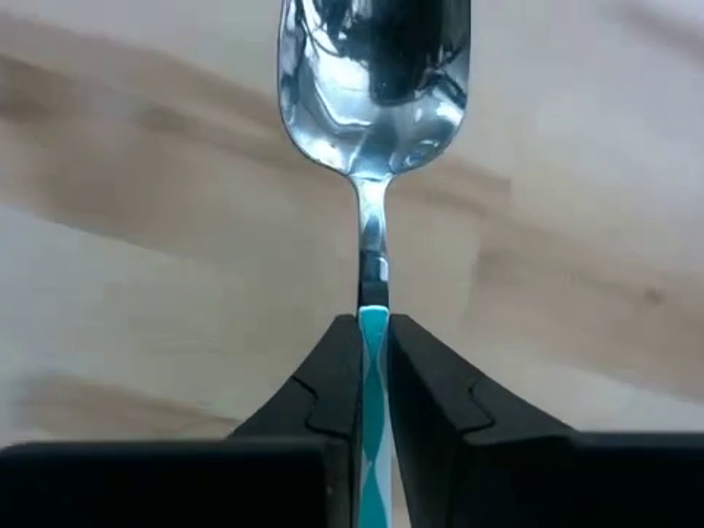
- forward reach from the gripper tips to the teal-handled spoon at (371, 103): 1.2 centimeters
